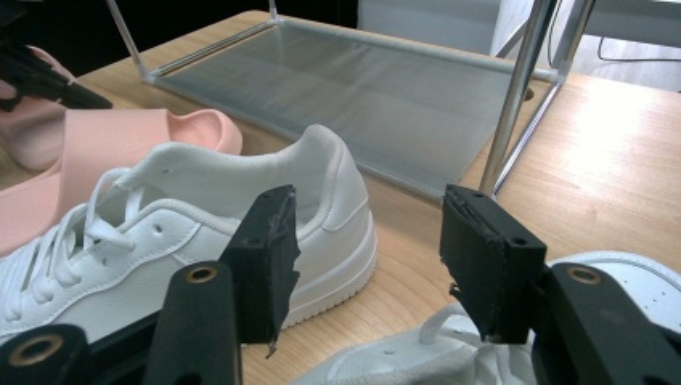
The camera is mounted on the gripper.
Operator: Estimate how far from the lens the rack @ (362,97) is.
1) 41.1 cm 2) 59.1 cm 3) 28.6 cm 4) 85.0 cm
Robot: 1)
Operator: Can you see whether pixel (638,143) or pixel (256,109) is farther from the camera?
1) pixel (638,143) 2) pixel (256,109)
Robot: 2)
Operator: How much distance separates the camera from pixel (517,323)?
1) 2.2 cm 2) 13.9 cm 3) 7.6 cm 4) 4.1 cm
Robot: 3)
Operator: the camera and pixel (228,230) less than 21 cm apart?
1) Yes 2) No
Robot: 1)
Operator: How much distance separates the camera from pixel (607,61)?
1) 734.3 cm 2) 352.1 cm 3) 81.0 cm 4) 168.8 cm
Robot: 4)
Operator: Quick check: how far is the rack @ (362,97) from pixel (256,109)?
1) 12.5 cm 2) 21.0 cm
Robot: 1)
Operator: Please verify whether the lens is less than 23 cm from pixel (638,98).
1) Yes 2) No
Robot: 2)
